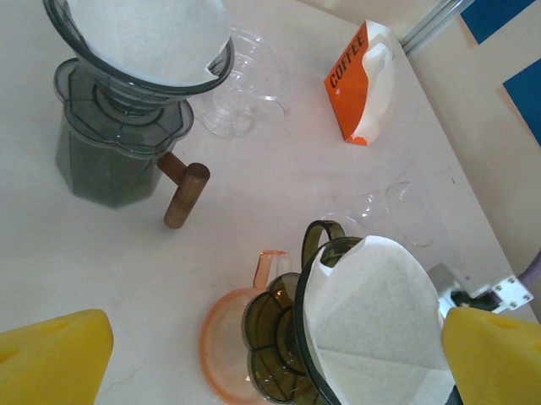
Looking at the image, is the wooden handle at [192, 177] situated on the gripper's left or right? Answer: Looks like left.
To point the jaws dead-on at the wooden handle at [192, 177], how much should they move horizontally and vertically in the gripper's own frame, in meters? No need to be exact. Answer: Move the gripper 0.06 m left and 0.02 m down.
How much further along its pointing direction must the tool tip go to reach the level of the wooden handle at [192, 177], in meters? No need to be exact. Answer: I'd say 0.17 m.
